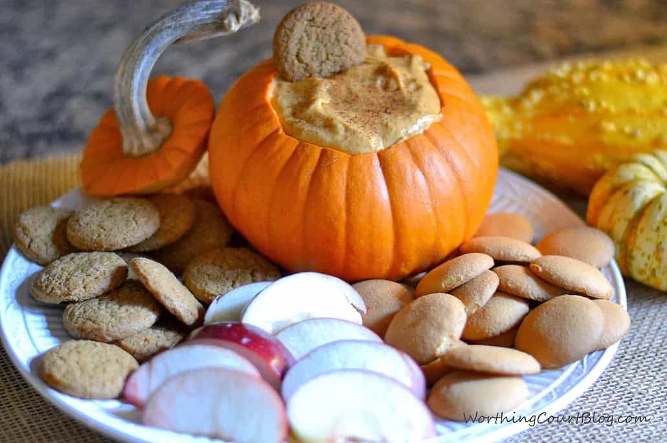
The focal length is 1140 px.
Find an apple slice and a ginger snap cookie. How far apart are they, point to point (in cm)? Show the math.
Apple slice: pixel (356, 360), depth ≈ 54.5 cm
Ginger snap cookie: pixel (112, 314), depth ≈ 59.2 cm
Offset across the image ≈ 12.7 cm
Depth offset = 59.2 - 54.5 = 4.7 cm
Total distance = √(offset across the image² + depth offset²) = √(12.7² + 4.7²) = 13.5 cm
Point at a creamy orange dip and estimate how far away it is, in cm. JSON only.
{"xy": [361, 103], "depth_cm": 63.5}
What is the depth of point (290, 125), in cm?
62.5
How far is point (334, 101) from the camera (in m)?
0.636
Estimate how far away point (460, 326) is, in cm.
56.9
